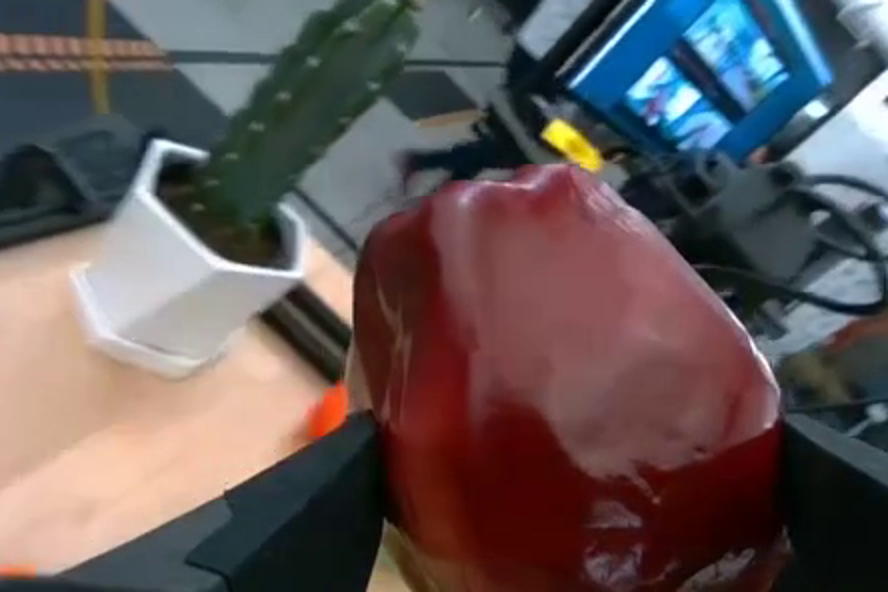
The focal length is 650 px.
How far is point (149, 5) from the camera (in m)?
2.593
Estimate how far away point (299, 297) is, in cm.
68.6
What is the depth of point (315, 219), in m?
2.510
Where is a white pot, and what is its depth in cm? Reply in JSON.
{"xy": [167, 299], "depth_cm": 46.7}
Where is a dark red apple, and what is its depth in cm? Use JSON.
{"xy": [571, 381], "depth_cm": 8.4}
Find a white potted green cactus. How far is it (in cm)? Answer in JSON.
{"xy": [199, 263], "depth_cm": 44.7}
